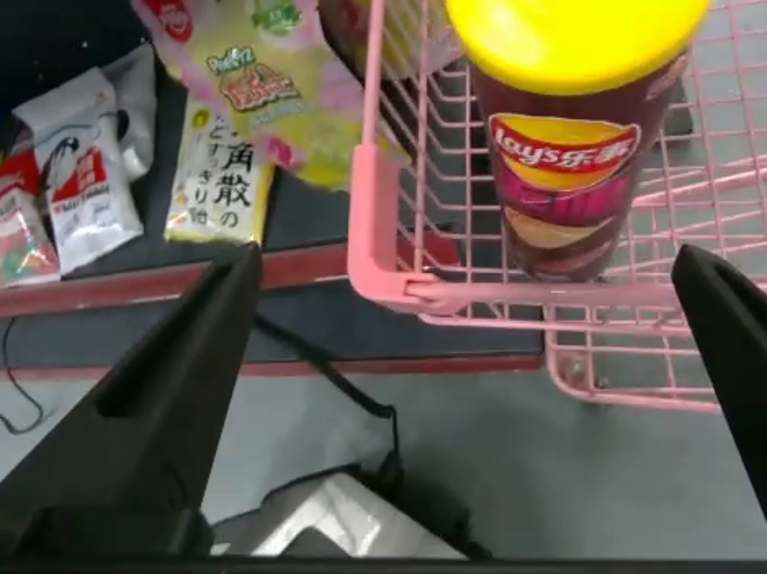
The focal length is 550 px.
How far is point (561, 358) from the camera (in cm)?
80.7
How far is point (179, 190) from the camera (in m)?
0.591
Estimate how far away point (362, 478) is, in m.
1.010
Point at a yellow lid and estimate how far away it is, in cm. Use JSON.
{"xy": [563, 40], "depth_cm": 14.4}
